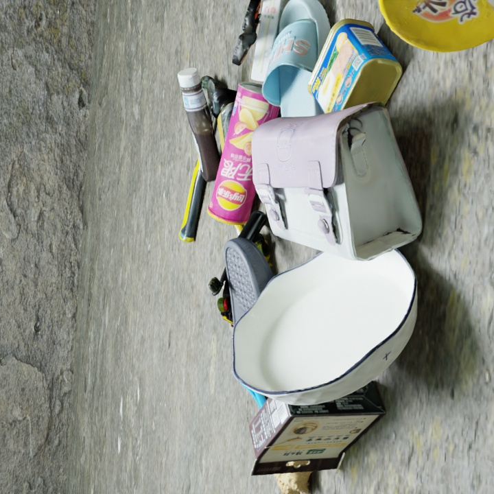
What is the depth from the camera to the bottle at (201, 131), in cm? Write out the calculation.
Edge pixels: (185, 68), (214, 180)
Physical size across the view: about 20.0 cm
Apparent size = sqrt((214 - 185)^2 + (180 - 68)^2) = 116 px
Focal length: about 630 px
Depth = focal length * physical size / apparent size = 630 * 20.0 / 116 = 108.6 cm
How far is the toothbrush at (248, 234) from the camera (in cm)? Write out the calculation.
Edge pixels: (262, 212), (212, 294)
Physical size across the view: about 13.4 cm
Apparent size = sqrt((262 - 212)^2 + (294 - 212)^2) = 96 px
Depth = focal length * physical size / apparent size = 630 * 13.4 / 96 = 87.9 cm
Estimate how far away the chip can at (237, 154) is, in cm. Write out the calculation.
Edge pixels: (260, 85), (223, 223)
Physical size across the view: about 22.0 cm
Apparent size = sqrt((260 - 223)^2 + (223 - 85)^2) = 143 px
Depth = focal length * physical size / apparent size = 630 * 22.0 / 143 = 96.9 cm
